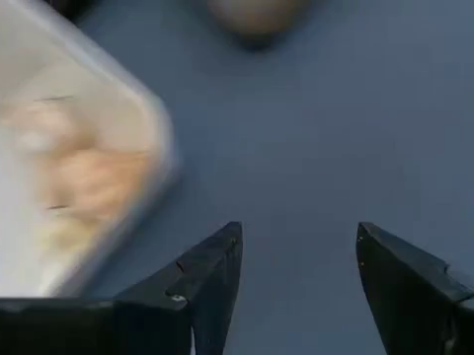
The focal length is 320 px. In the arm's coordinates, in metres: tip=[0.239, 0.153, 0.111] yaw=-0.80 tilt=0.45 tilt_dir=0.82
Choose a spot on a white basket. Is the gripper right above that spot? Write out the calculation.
White basket: pixel (26, 58)
Spot straight below the gripper: (292, 225)
Offset right in the picture ≈ -0.181 m
Offset up in the picture ≈ 0.114 m
Picture right, in the arm's axes = (cos(yaw), sin(yaw)) = (cos(-0.80), sin(-0.80)) = (0.697, -0.717)
Picture up, in the arm's axes = (-sin(yaw), cos(yaw)) = (0.717, 0.697)
Move = offset right * picture right + offset up * picture up = -0.181 * (0.697, -0.717) + 0.114 * (0.717, 0.697) = (-0.044, 0.209) m
Goal = tip + move = (0.239, 0.153) + (-0.044, 0.209) = (0.195, 0.362) m
Length of the move = sqrt((-0.044)^2 + 0.209^2) = 0.214 m
Lined up (within 0.02 m)? 0.214 >= 0.02, so no
